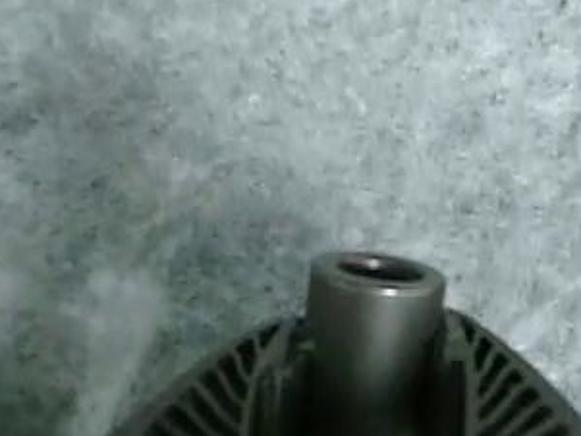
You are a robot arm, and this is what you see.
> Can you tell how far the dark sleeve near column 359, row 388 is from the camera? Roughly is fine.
Maybe 12 centimeters.
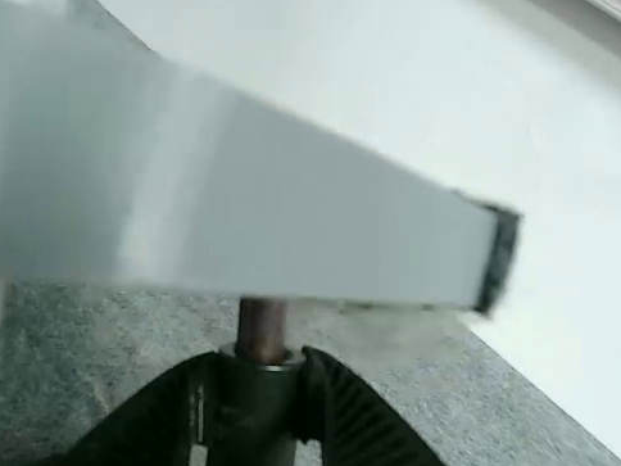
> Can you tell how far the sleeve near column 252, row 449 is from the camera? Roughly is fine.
Maybe 12 centimeters.
